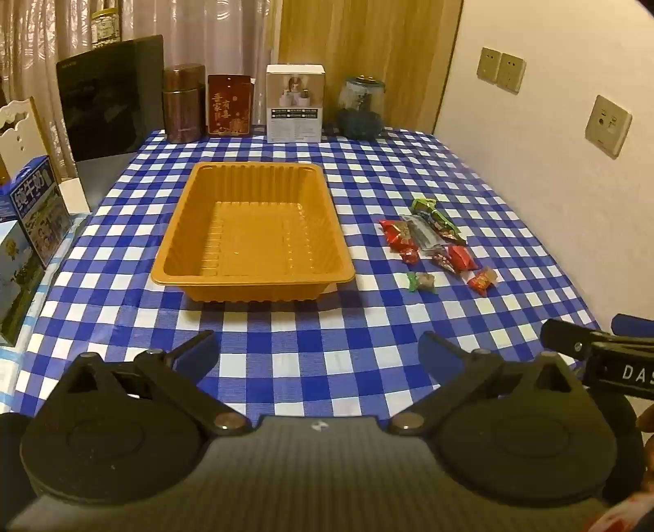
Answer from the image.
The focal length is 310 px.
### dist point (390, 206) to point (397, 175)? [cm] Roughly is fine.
14 cm

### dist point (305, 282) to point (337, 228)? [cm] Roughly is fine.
10 cm

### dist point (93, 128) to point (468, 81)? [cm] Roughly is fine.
116 cm

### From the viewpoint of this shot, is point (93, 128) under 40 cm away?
no

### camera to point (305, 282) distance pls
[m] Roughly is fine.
0.31 m

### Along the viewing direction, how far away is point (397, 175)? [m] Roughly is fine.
0.64 m

